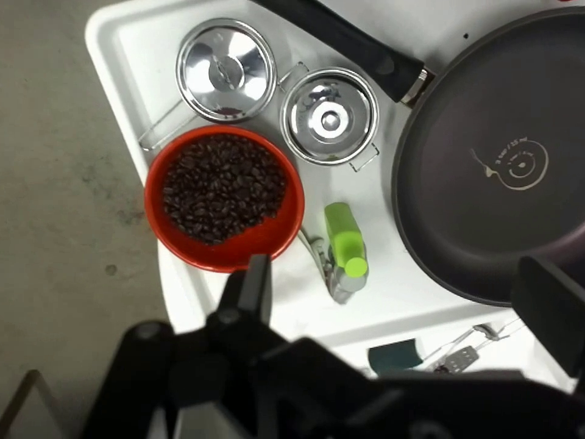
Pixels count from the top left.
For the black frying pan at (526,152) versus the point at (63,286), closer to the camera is the black frying pan at (526,152).
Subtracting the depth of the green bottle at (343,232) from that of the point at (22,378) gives 113 centimetres.
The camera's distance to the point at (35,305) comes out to 145 centimetres.
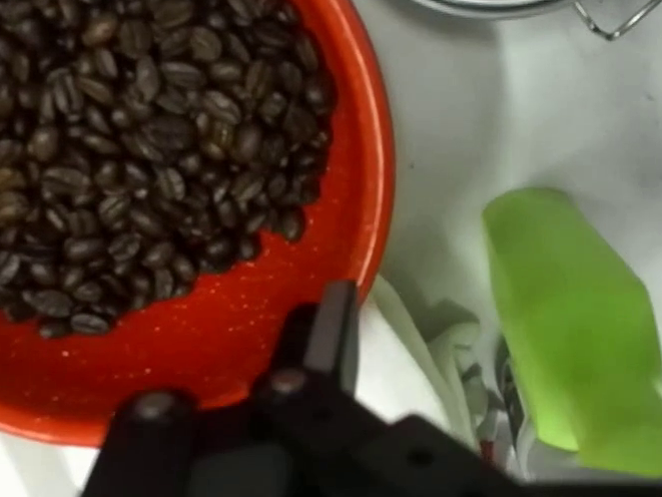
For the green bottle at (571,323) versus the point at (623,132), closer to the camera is the green bottle at (571,323).
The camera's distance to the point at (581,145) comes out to 22 centimetres.
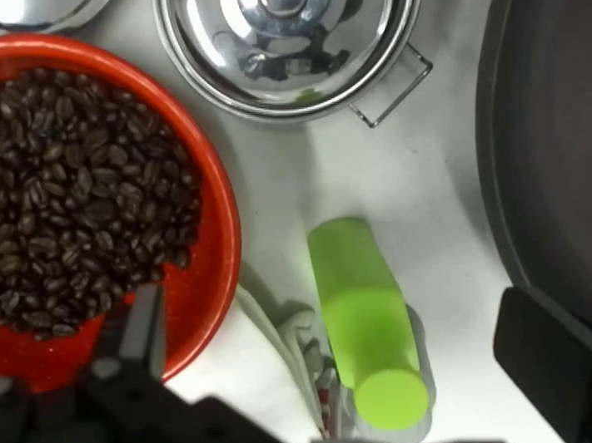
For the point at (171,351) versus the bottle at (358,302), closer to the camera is the bottle at (358,302).
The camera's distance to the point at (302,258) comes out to 31 centimetres.
